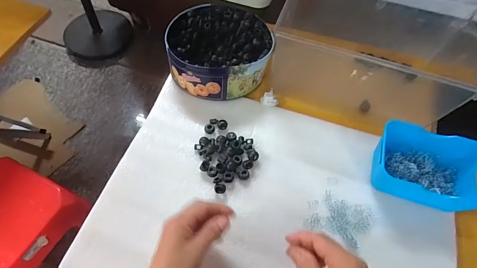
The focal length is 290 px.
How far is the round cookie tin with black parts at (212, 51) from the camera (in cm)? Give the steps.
Edges: (165, 47), (274, 47)
Actual size: about 20.8 cm
Size in pixels = 274 - 165 = 109 px
Depth = focal length * actual size / size in pixels = 290 * 20.8 / 109 = 55.3 cm
